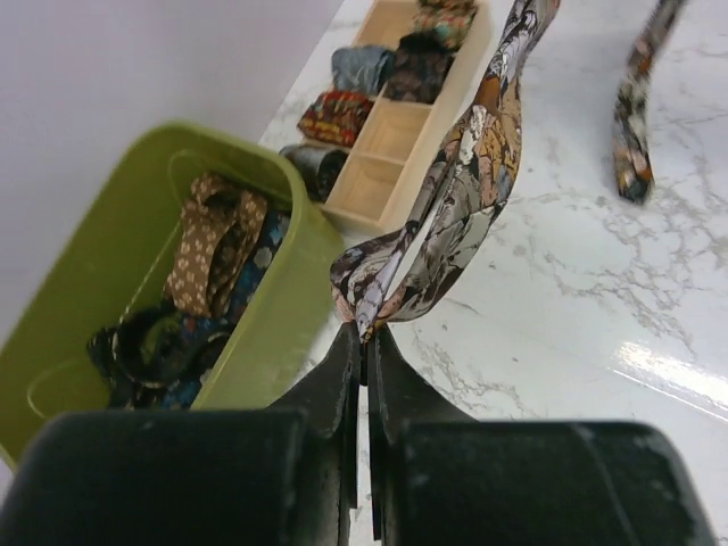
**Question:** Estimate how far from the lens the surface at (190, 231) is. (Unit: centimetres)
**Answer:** 53.1 centimetres

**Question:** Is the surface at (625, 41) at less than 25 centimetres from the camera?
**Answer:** no

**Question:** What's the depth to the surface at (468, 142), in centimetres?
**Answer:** 12.9 centimetres

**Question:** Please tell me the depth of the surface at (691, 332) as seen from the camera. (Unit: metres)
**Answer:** 0.398 metres

